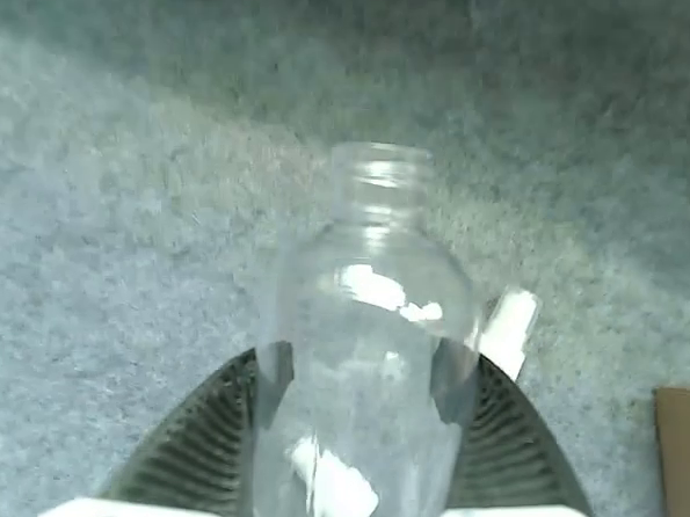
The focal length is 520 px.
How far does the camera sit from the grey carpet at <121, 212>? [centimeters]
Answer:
25.3 cm or so.
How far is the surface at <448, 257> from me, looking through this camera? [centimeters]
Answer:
I'd say 24.0 cm.
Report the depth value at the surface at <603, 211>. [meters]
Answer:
It's roughly 0.239 m from the lens.
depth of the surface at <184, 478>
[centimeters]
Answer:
The surface at <184, 478> sits about 8.4 cm away.
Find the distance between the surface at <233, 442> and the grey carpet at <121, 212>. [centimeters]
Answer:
Around 18.8 cm.
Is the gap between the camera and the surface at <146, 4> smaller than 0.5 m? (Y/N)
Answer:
Y.
